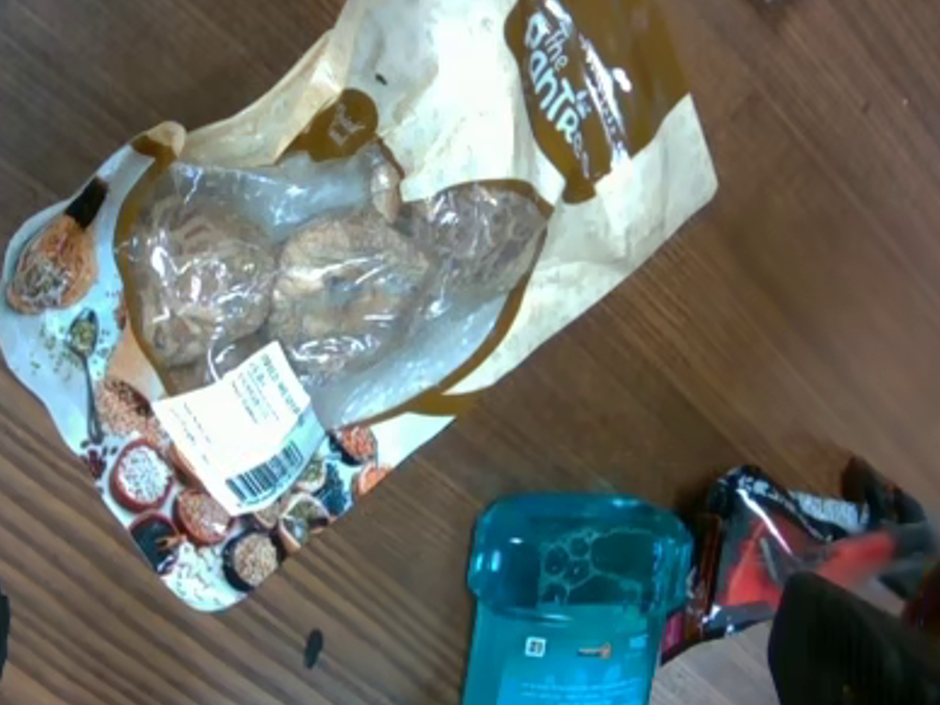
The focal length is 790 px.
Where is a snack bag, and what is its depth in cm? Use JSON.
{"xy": [313, 262], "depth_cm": 20.9}
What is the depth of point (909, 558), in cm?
30.2
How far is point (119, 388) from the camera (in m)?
0.211
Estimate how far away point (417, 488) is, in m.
0.267
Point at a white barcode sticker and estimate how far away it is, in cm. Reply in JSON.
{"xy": [243, 425], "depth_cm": 21.5}
